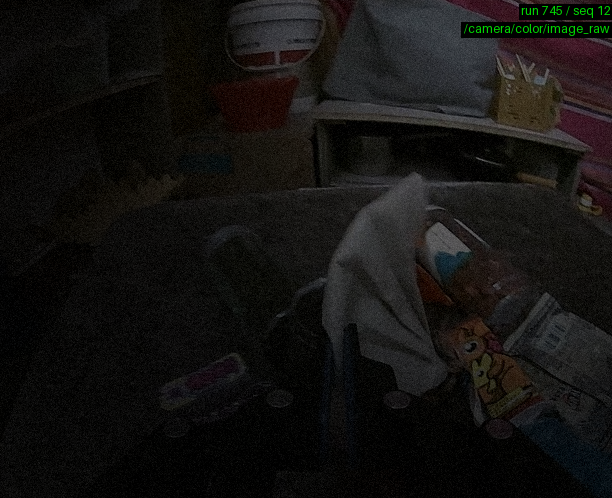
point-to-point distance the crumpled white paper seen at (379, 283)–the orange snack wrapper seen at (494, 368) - 10.9 centimetres
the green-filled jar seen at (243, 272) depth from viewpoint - 25.7 centimetres
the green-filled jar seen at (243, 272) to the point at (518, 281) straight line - 22.1 centimetres
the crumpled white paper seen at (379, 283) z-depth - 13.0 centimetres
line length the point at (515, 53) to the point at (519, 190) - 81.7 centimetres
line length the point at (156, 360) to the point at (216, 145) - 60.9 centimetres
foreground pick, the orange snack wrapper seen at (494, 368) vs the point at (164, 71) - The orange snack wrapper seen at (494, 368)
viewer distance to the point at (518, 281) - 22.3 centimetres
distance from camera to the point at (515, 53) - 83.9 centimetres
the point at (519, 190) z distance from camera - 44.6 centimetres
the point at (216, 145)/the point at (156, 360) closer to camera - The point at (156, 360)
